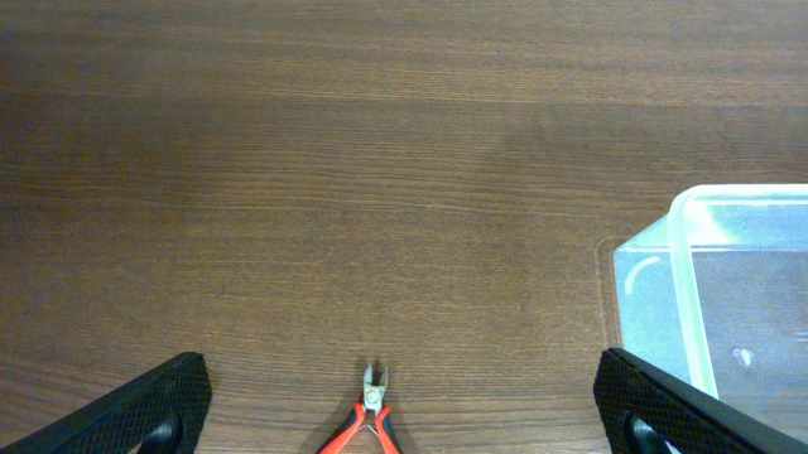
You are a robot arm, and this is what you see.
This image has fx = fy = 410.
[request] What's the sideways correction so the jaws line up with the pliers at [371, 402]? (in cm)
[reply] For the pliers at [371, 402]: 2.2 centimeters left.
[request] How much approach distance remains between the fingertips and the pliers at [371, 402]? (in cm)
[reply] 12.6 centimeters or so.
